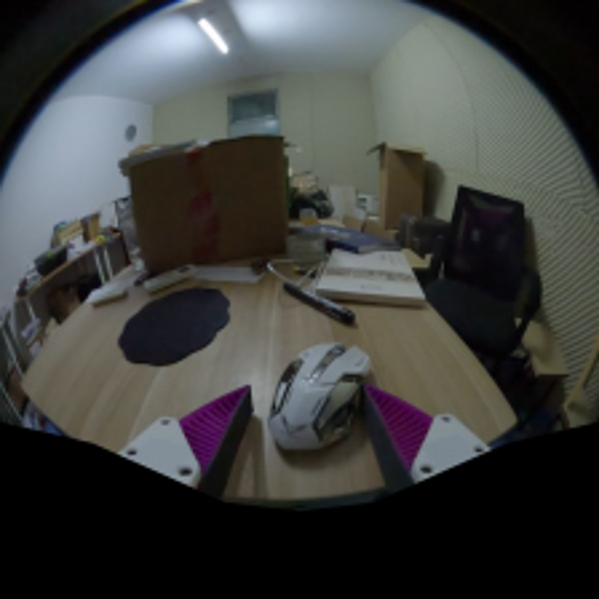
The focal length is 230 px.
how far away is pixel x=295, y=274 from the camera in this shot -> Maybe 473 mm.
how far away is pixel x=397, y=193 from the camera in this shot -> Maybe 1807 mm.
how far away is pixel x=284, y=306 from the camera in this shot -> Maybe 357 mm.
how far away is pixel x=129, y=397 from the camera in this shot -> Maybe 193 mm.
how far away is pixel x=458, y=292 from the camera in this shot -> Maybe 883 mm.
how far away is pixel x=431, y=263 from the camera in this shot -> Maybe 1110 mm.
